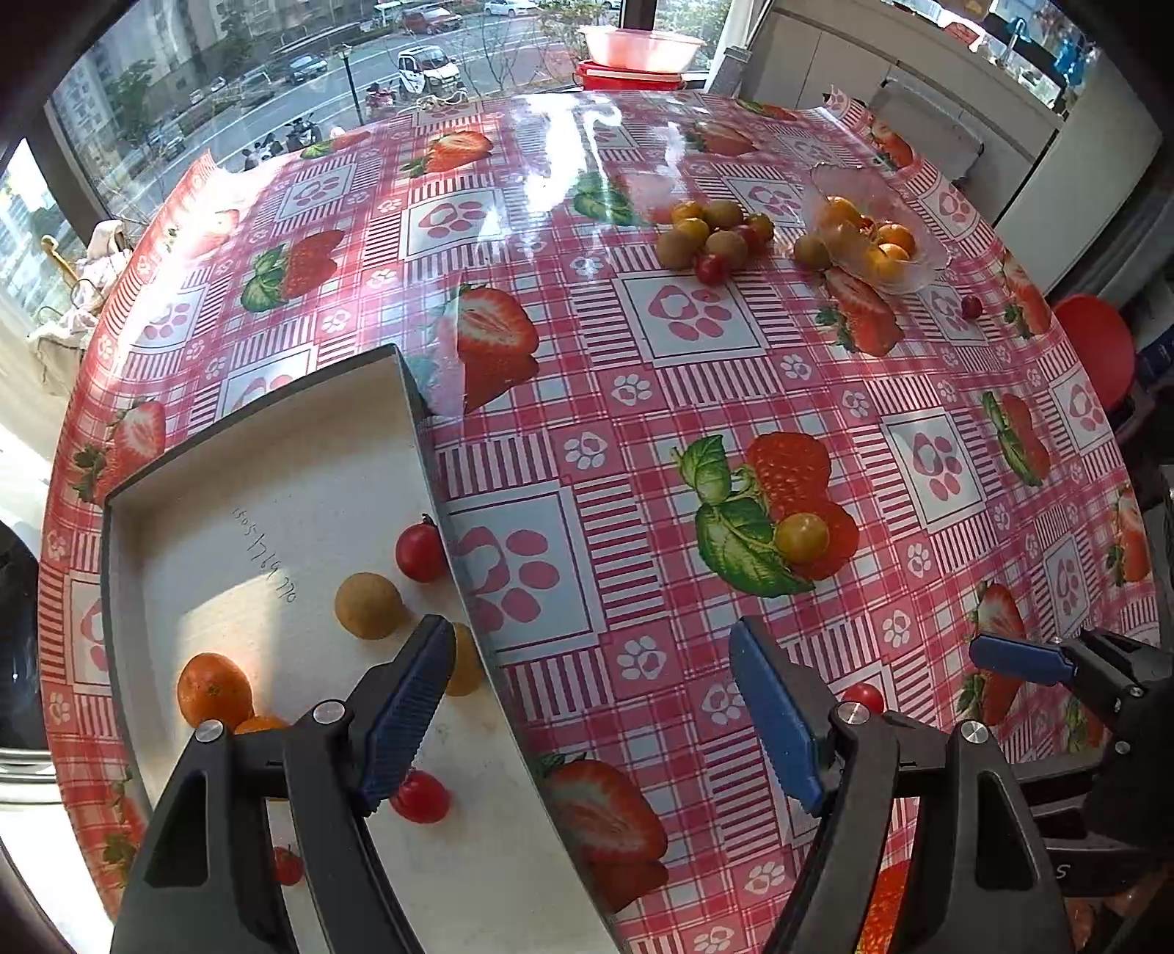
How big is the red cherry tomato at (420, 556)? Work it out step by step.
Real span ≈ 2.3 cm
Endpoints: (411, 526), (428, 583)
Span in pixels = √((428 − 411)² + (583 − 526)²) = 59 px
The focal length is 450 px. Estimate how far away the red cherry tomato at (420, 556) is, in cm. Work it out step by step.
Depth = focal length × real span / span in pixels = 450 × 2.3 / 59 = 17.5 cm
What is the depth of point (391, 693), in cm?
8.1
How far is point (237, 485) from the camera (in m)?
0.182
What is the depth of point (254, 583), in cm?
16.7
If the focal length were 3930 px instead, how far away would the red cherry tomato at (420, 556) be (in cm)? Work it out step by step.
Depth = focal length × real span / span in pixels = 3930 × 2.3 / 59 = 153.2 cm
